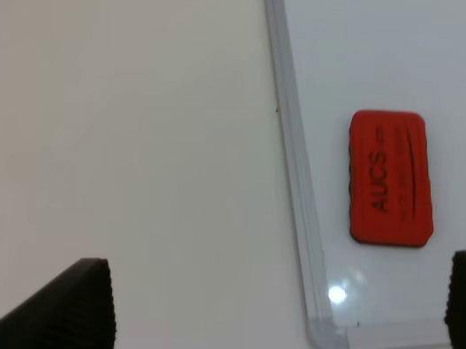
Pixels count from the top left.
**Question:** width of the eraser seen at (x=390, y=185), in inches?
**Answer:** 1.8

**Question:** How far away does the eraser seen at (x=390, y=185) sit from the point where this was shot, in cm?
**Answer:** 32.3

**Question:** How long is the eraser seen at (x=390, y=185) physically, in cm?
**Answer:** 8.4

